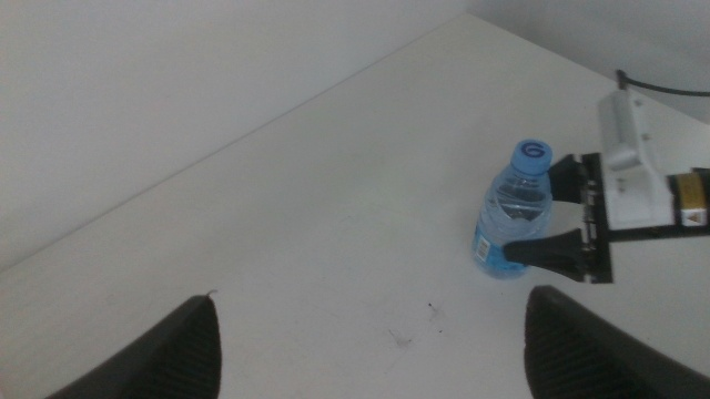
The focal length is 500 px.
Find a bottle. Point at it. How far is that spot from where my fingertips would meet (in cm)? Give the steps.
Where the fingertips would meet: pixel (376, 322), depth ≈ 11.9 cm
Bottle: pixel (514, 217), depth ≈ 45.0 cm
Ahead = object depth - fingertip depth = 45.0 - 11.9 = 33.1 cm
Right of the fingertips ≈ 13.4 cm
Down from the fingertips ≈ -1.4 cm
Total distance = √(ahead² + right² + down²) = √(33.1² + 13.4² + (-1.4)²) = 35.7 cm
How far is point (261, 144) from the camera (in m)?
0.699
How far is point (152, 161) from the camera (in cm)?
63.7
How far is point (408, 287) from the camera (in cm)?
53.7
